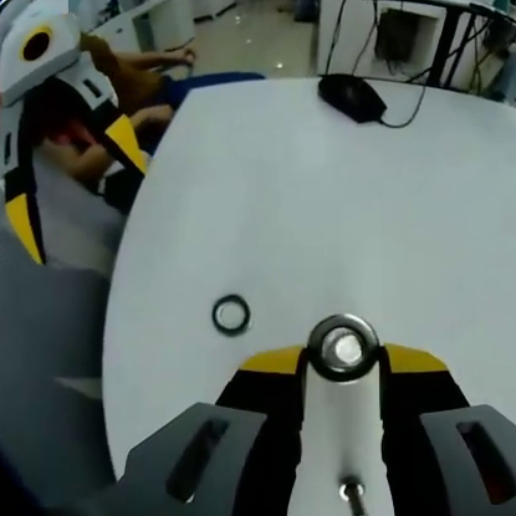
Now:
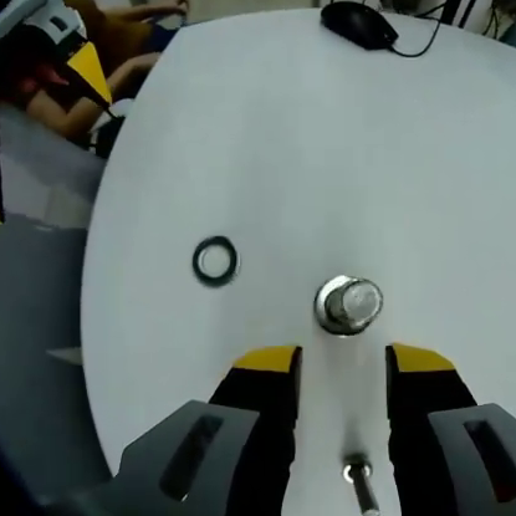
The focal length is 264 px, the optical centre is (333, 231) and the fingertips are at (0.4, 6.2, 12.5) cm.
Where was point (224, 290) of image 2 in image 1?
[239, 339]
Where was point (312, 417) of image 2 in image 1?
[311, 440]
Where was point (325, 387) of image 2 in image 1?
[324, 411]
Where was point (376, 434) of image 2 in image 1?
[367, 456]
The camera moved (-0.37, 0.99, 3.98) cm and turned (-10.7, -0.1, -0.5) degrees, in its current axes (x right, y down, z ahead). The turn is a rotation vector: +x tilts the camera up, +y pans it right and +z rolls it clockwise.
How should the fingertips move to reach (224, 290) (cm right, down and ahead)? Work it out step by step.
Match in image 1: (239, 339)
Lens distortion: too large to triangulate
Depth by eye ≈ 16.1 cm
Right of the camera ≈ -7.2 cm
Down from the camera ≈ 3.9 cm
From the fingertips = (right, down, depth) − fingertips = (-7.2, 3.9, 16.1) − (0.4, 6.2, 12.5) = (-7.6, -2.3, 3.6) cm
If I closed now, would that point be between the fingertips? no
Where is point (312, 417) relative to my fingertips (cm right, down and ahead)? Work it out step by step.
Match in image 1: (311, 440)
Lens distortion: too large to triangulate
Depth by eye ≈ 13.7 cm
Right of the camera ≈ -1.3 cm
Down from the camera ≈ 11.8 cm
From the fingertips = (right, down, depth) − fingertips = (-1.3, 11.8, 13.7) − (0.4, 6.2, 12.5) = (-1.7, 5.6, 1.2) cm
If I closed now, would that point be between the fingertips? no
